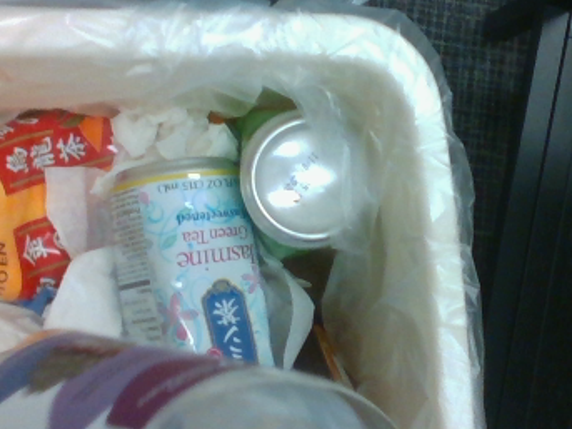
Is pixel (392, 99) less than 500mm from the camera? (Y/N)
Y
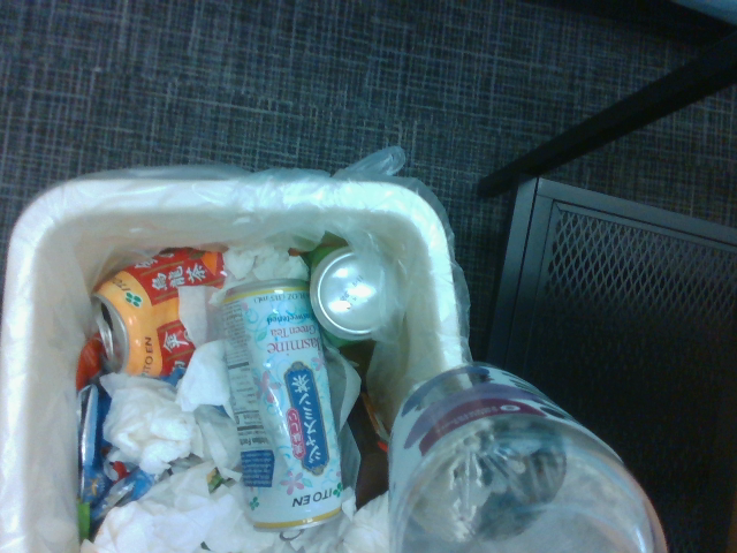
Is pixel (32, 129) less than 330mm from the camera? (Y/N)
N
